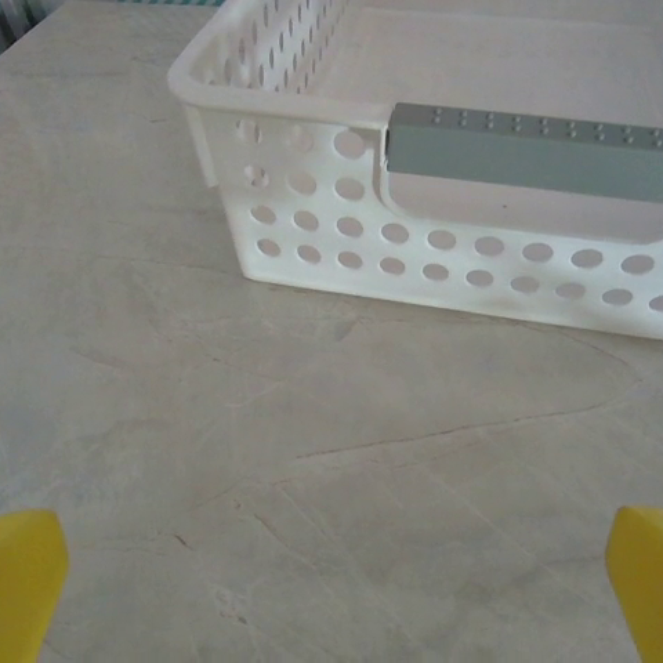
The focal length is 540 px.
How far into the scene is the white basket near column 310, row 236, counting from the camera? In m, please.
0.180 meters

Along the gripper frame's vertical axis, how far is the white basket from where the gripper points? In m, please.
0.022 meters up

Tell me the sideways offset of the white basket relative to the end effector. In m, please.
0.007 meters to the left

